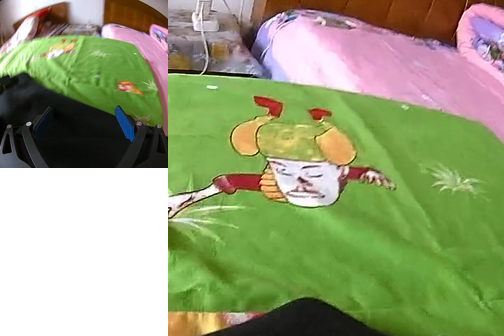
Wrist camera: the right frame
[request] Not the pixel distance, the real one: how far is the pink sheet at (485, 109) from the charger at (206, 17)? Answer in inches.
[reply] 34.6
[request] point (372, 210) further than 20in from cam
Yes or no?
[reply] No
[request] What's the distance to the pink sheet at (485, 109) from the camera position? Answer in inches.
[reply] 35.9
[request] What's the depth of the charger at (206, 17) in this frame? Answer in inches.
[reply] 42.8
